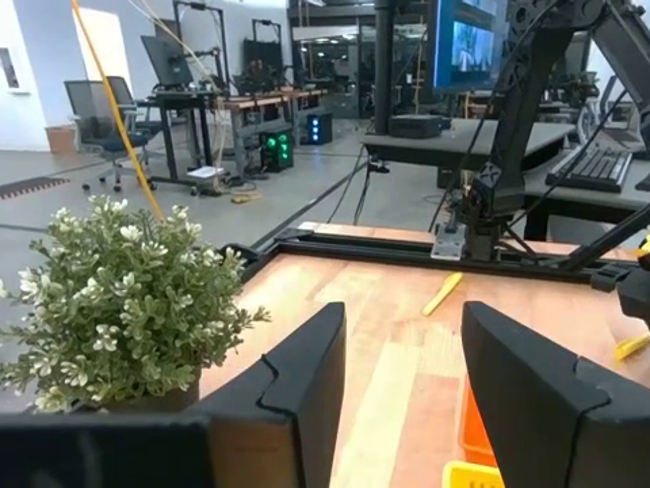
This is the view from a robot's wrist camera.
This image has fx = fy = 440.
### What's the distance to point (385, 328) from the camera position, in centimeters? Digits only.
57.7

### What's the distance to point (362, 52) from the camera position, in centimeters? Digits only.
526.2

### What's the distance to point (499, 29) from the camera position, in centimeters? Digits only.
129.8

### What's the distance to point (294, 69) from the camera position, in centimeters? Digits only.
538.6

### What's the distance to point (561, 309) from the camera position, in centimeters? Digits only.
59.6

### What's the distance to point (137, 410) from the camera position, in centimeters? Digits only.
35.7

